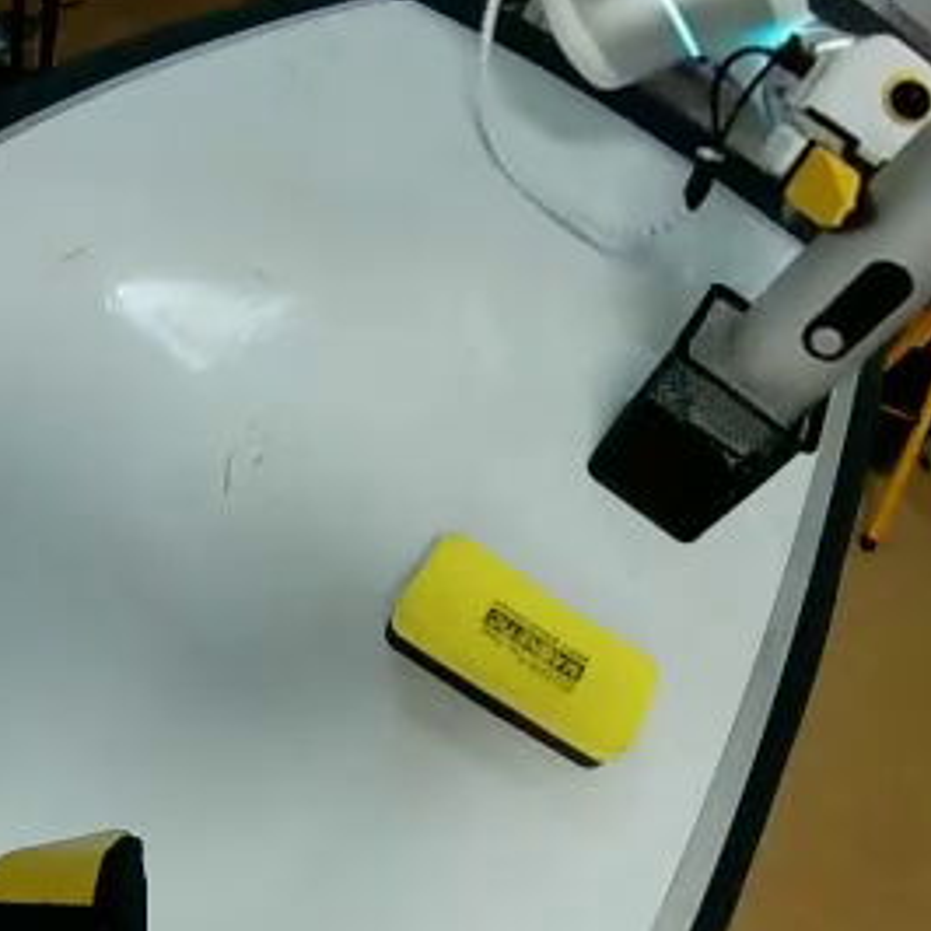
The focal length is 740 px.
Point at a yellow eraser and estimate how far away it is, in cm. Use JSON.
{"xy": [477, 621], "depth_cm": 29.5}
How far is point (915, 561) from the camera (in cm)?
181.6
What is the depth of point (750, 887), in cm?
116.8
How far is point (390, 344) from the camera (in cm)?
37.3
